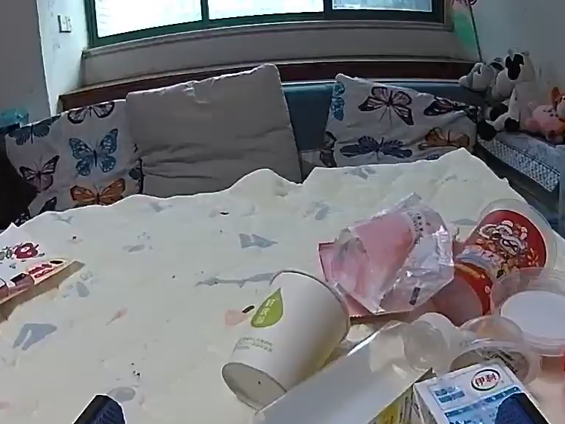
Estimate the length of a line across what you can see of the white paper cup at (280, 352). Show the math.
Actual size ≈ 10.0 cm
Opposite edges: (247, 404), (324, 284)
Size in the image = √((324 − 247)² + (404 − 284)²) = 143 px
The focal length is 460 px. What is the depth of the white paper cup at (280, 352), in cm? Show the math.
Depth = focal length × actual size ÷ size in the image = 460 × 10.0 ÷ 143 = 32.2 cm
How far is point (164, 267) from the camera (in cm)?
50.7
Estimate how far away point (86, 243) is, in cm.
57.6
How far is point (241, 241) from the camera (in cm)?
55.1
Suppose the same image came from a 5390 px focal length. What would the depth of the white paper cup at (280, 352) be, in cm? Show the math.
Depth = focal length × actual size ÷ size in the image = 5390 × 10.0 ÷ 143 = 376.9 cm
